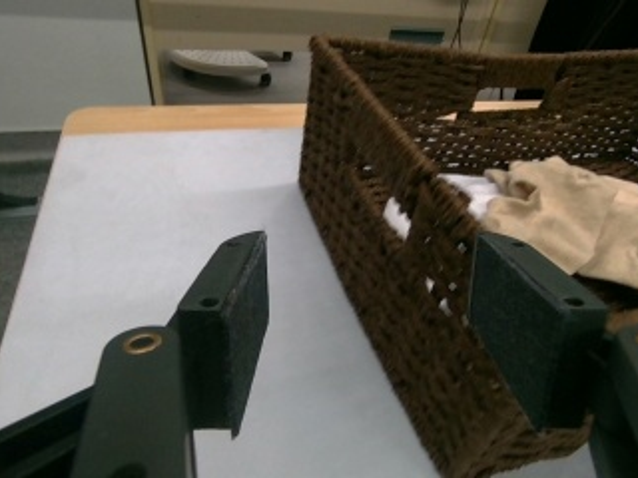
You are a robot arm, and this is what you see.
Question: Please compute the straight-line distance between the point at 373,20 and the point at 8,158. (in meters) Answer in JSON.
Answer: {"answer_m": 1.250}

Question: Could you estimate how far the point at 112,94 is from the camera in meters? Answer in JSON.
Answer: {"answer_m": 1.363}

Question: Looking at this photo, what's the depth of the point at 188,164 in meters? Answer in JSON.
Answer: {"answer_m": 0.384}

